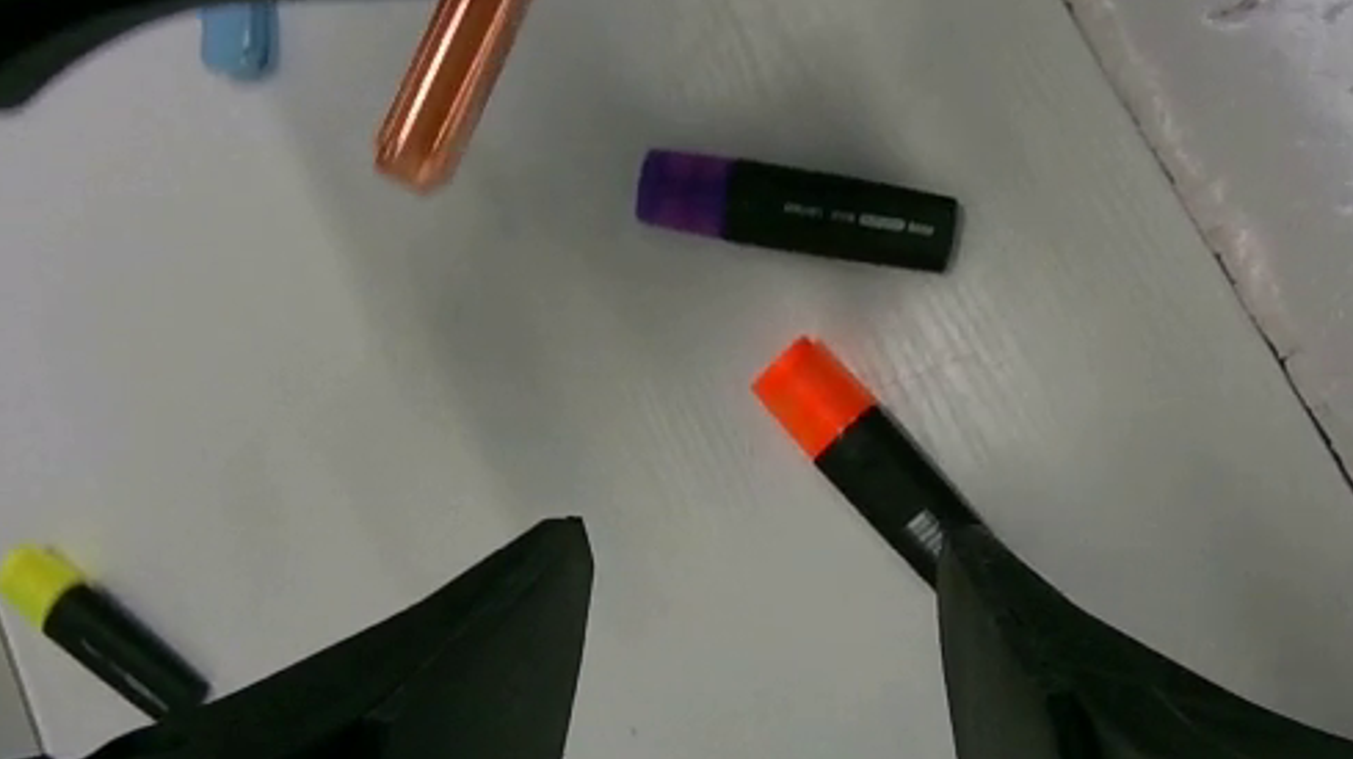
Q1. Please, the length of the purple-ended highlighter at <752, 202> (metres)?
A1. approximately 0.107 m

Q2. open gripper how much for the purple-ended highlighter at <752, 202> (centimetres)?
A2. approximately 2.4 cm

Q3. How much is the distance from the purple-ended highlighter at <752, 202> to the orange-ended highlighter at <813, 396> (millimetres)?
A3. approximately 65 mm

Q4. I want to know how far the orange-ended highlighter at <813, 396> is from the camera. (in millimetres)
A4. approximately 341 mm

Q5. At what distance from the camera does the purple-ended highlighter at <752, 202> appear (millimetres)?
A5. approximately 346 mm

